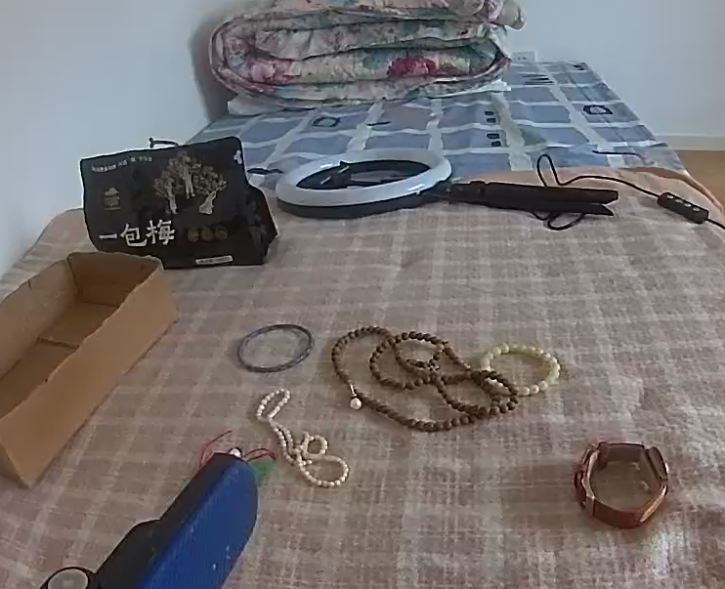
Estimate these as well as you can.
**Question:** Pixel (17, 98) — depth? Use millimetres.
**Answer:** 789 millimetres

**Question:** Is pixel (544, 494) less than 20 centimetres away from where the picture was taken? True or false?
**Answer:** false

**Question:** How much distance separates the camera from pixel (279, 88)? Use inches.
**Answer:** 54.5 inches

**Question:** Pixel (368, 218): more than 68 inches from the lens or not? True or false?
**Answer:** false

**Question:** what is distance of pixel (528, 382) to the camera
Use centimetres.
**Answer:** 44.4 centimetres

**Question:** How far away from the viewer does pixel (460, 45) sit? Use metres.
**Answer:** 1.309 metres

